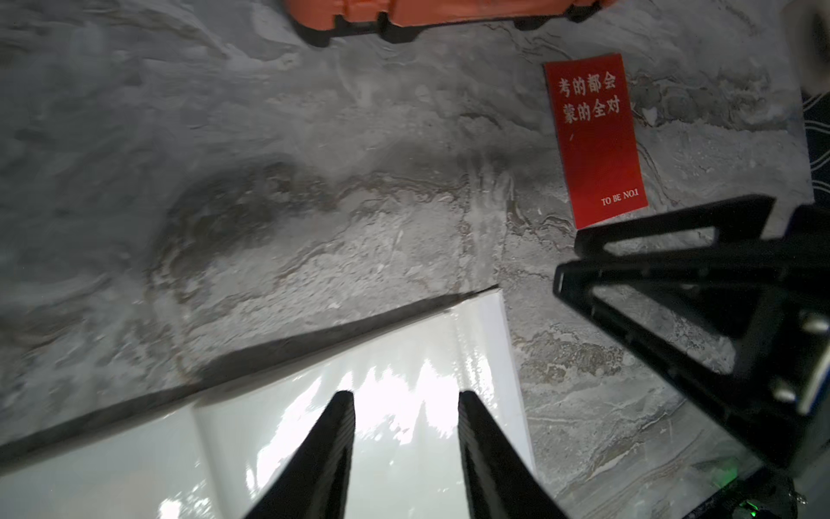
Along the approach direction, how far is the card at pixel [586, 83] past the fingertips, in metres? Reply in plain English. 0.248 meters forward.
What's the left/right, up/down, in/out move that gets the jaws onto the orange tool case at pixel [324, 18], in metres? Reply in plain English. 0.049 meters to the left, 0.122 meters up and 0.143 meters forward to reach the orange tool case at pixel [324, 18].
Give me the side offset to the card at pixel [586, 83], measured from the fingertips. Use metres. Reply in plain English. Close to 0.169 meters to the right.
